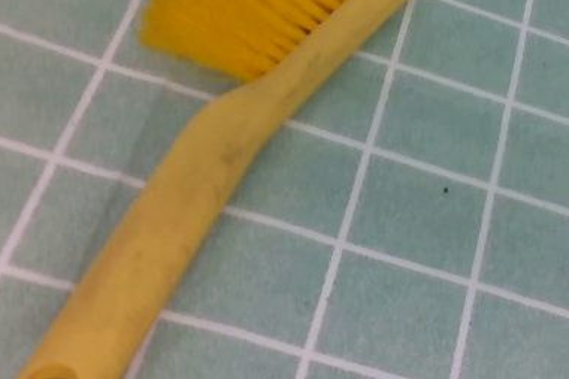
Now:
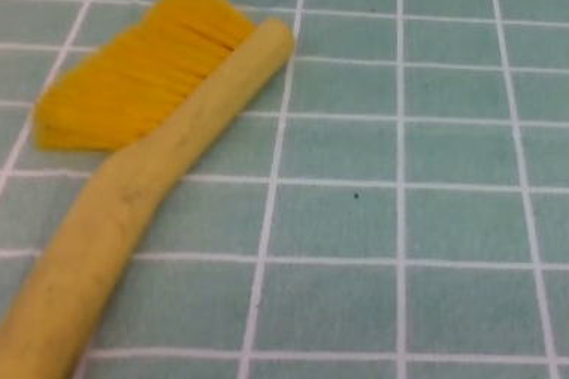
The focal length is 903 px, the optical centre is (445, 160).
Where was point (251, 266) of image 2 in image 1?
[329, 249]
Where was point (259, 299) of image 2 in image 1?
[330, 291]
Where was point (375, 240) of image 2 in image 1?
[453, 251]
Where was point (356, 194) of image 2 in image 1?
[445, 188]
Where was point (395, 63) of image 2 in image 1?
[519, 25]
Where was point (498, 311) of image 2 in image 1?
[552, 366]
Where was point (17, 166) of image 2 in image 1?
[116, 59]
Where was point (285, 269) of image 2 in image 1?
[361, 262]
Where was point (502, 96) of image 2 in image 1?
out of view
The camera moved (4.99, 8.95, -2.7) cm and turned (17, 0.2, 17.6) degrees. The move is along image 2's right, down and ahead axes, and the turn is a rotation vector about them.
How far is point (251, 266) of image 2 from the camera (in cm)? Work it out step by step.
In image 1: (329, 249)
Lens distortion: small
Without the rotation = (329, 249) rotated by (-17, -0.2, -17.6) degrees = (394, 568)
Shift in y = 568 - 266 = 302 px
Pixels from centre = 568 - 160 = 408 px
Depth = (focal length × move down - pixels from centre × move ahead) / shift = (903 × 8.95 - 408 × (-2.7)) / 302 = (8081.85 - (-1101.6)) / 302 = 9183.45 / 302 = 30.4 cm
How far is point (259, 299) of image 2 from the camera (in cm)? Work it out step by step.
In image 1: (330, 291)
Lens distortion: small
Without the rotation = (330, 291) rotated by (-17, -0.2, -17.6) degrees = (409, 615)
Shift in y = 615 - 299 = 316 px
Pixels from centre = 615 - 160 = 455 px
Depth = (focal length × move down - pixels from centre × move ahead) / shift = (903 × 8.95 - 455 × (-2.7)) / 316 = (8081.85 - (-1228.5)) / 316 = 9310.35 / 316 = 29.5 cm
